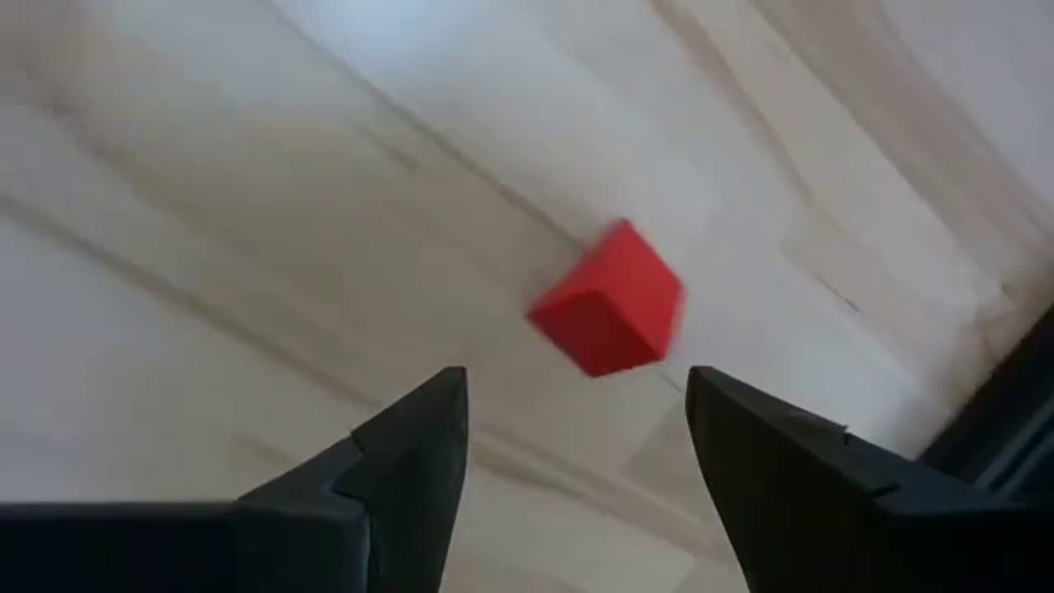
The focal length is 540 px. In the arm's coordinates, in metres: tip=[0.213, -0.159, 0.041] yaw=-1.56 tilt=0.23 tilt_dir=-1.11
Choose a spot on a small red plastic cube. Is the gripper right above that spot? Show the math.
Small red plastic cube: pixel (608, 298)
Where the gripper would land: (538, 322)
Error right in the image: about 0.015 m
Error up in the image: about 0.010 m
Image right, in the arm's axes = (cos(yaw), sin(yaw)) = (cos(-1.56), sin(-1.56)) = (0.011, -1.000)
Image up, in the arm's axes = (-sin(yaw), cos(yaw)) = (1.000, 0.011)
Move = error right * image right + error up * image up = 0.015 * (0.011, -1.000) + 0.010 * (1.000, 0.011) = (0.010, -0.015) m
New position = tip + move = (0.213, -0.159) + (0.010, -0.015) = (0.223, -0.174) m
Distance to move = sqrt(0.010^2 + (-0.015)^2) = 0.018 m
Lined up (within 0.02 m)? 0.018 < 0.02, so yes
